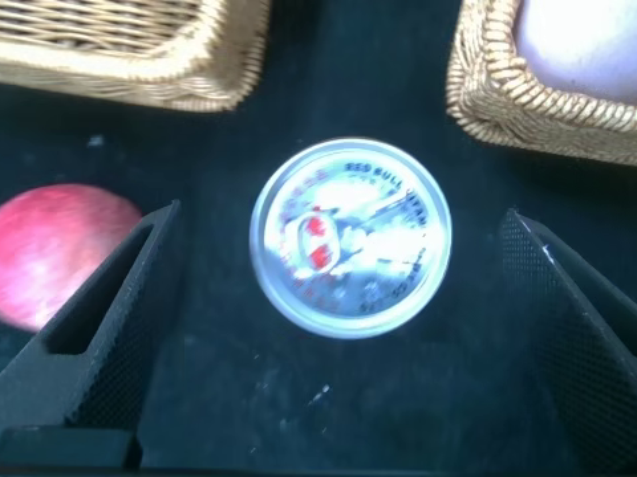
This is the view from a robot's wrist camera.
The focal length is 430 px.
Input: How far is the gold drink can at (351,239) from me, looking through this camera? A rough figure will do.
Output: 13 centimeters
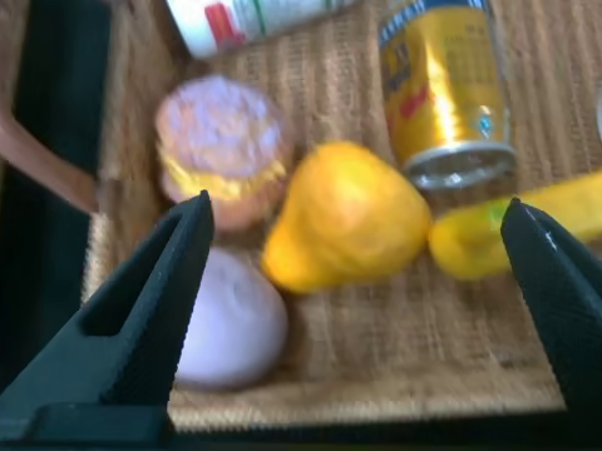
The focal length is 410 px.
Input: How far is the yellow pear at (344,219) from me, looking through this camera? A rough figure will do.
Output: 18 centimeters
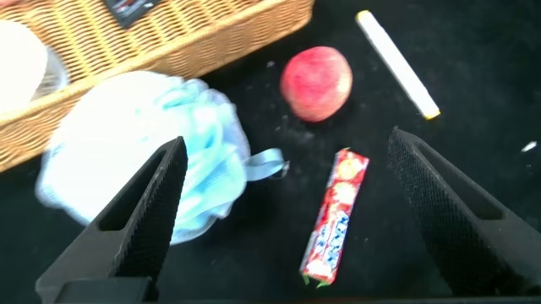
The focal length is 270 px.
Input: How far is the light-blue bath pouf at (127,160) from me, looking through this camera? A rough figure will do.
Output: 18 centimeters
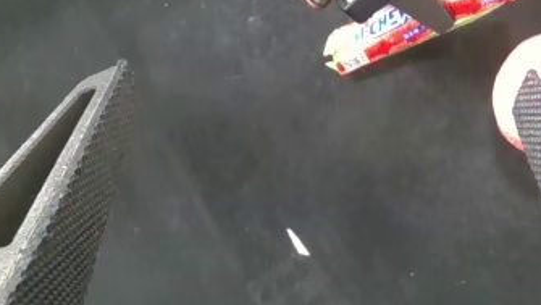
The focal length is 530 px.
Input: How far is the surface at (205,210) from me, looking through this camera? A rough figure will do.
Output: 38 centimeters
